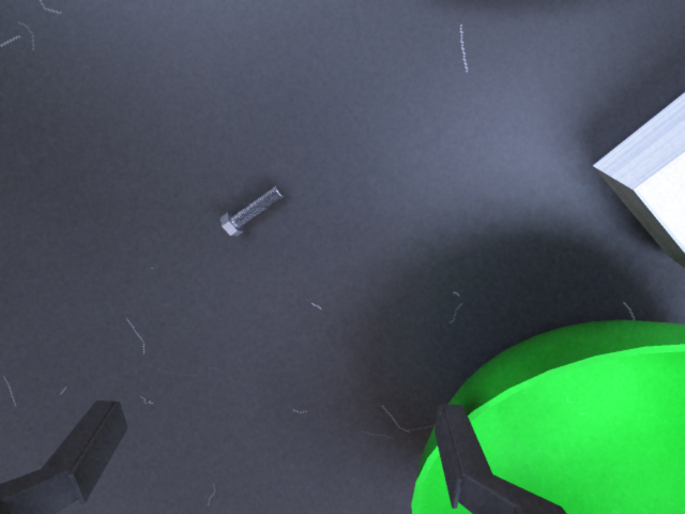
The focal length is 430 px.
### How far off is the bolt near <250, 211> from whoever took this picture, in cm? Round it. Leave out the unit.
18

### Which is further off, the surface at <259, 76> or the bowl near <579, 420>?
bowl near <579, 420>

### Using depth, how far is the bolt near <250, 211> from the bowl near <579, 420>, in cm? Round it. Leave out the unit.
21

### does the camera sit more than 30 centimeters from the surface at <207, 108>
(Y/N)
N.

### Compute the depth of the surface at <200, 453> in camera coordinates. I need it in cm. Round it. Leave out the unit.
27

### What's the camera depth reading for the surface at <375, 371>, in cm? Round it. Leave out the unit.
23

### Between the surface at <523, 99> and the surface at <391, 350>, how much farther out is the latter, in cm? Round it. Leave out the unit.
6

